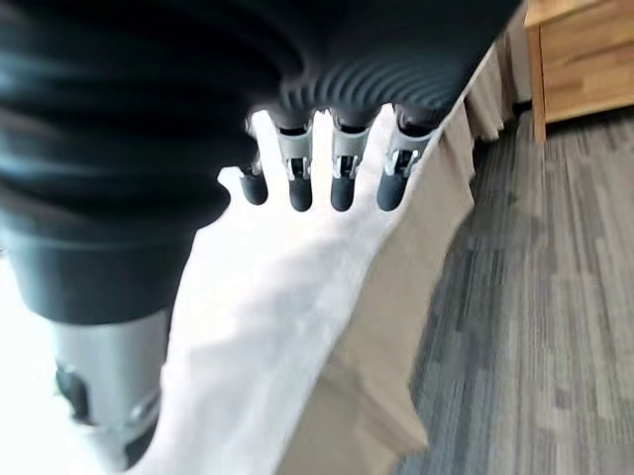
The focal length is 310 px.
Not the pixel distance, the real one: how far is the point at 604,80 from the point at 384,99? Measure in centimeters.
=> Close to 135 cm.
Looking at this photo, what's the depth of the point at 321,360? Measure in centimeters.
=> Depth: 27 cm.
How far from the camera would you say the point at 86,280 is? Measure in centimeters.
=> It's 6 cm away.
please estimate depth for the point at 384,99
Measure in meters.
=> That's 0.08 m.
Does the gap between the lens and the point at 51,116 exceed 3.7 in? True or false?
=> false
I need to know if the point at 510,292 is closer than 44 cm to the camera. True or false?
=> false
